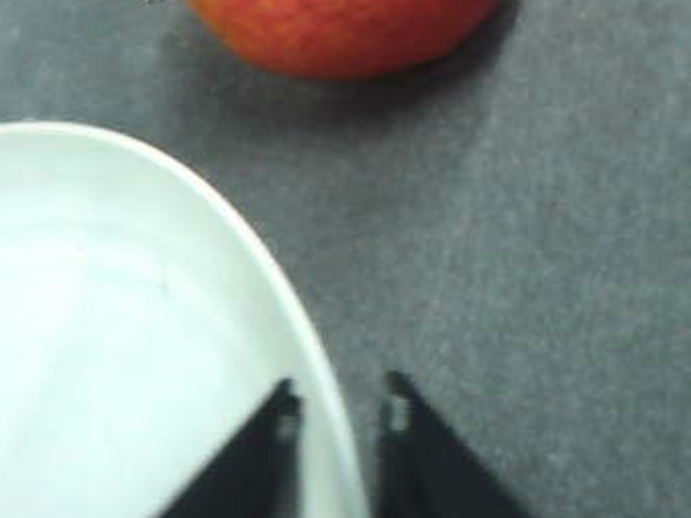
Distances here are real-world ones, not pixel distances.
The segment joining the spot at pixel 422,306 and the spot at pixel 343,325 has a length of 1.6 cm.
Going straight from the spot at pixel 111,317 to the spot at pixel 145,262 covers 1.2 cm.
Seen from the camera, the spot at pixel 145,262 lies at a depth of 15.6 cm.
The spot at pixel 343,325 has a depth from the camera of 17.7 cm.
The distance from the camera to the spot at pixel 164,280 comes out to 15.4 cm.
